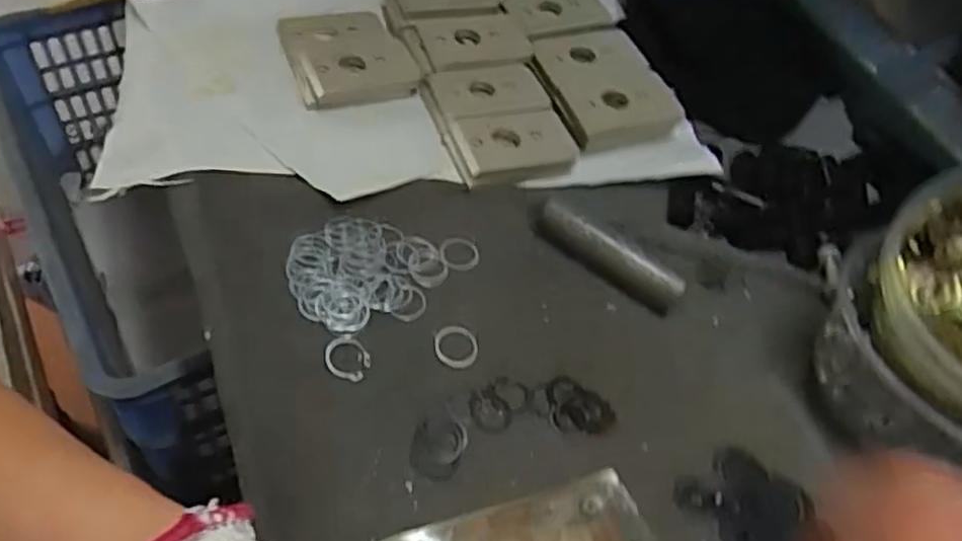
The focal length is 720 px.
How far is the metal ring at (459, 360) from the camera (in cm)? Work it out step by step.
Opposite edges: (433, 348), (479, 348)
Real size ≈ 2.4 cm
Size in the image = 479 - 433 = 46 px
Distance from the camera = focal length · real size / size in the image = 720 · 2.4 / 46 = 37.6 cm
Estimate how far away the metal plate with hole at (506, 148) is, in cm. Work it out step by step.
Opposite edges: (457, 156), (576, 144)
Real size ≈ 8.0 cm
Size in the image = √((576 - 457)² + (156 - 144)²) = 120 px
Distance from the camera = focal length · real size / size in the image = 720 · 8.0 / 120 = 48.0 cm
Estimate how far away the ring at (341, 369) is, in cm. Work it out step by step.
Opposite edges: (347, 334), (347, 381)
Real size ≈ 2.5 cm
Size in the image = 381 - 334 = 47 px
Distance from the camera = focal length · real size / size in the image = 720 · 2.5 / 47 = 38.3 cm
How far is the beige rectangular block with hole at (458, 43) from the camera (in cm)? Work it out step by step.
Opposite edges: (407, 47), (525, 34)
Real size ≈ 8.7 cm
Size in the image = √((525 - 407)² + (47 - 34)²) = 119 px
Distance from the camera = focal length · real size / size in the image = 720 · 8.7 / 119 = 52.6 cm
